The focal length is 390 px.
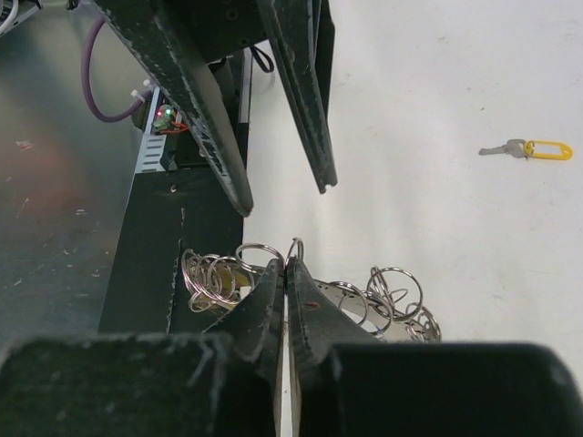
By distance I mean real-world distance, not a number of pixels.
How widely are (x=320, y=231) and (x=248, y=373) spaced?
0.34m

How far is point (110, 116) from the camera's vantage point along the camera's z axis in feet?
1.58

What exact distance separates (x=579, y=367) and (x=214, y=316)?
298mm

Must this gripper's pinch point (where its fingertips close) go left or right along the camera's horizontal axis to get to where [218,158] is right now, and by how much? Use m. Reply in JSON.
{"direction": "left", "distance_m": 0.024}

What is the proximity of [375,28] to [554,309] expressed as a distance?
40.6 centimetres

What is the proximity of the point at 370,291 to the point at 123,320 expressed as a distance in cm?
22.2

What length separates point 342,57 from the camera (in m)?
0.51

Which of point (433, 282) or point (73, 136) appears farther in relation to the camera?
point (73, 136)

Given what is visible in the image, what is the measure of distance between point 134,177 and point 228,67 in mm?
164

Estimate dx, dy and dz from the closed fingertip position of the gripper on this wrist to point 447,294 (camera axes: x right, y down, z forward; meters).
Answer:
(0.138, 0.047, 0.192)

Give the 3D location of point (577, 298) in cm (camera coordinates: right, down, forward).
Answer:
(24.4, 6.8, 33.1)

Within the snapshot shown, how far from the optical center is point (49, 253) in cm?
39.3

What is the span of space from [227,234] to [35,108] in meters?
0.33

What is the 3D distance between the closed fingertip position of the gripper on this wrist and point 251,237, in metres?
0.24

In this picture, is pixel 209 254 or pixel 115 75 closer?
pixel 209 254

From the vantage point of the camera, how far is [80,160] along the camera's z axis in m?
0.45

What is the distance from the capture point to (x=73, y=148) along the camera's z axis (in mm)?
461

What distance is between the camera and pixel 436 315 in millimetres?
333

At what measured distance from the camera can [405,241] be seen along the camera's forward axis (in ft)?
1.21

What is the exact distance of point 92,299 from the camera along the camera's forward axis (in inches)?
14.30

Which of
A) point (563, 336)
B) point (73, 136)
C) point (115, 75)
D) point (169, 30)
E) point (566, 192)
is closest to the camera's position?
point (169, 30)

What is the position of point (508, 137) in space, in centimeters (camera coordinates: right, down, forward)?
(23.5, -8.8, 42.4)

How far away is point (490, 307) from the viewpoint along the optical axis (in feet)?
1.09

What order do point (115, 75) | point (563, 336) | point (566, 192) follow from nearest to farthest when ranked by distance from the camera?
point (563, 336)
point (566, 192)
point (115, 75)

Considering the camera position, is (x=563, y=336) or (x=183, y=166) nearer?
(x=563, y=336)

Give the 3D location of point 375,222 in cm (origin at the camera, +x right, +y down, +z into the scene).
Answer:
(8.2, 0.4, 38.3)

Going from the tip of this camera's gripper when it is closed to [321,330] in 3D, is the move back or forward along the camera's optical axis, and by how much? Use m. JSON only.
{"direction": "back", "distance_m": 0.068}
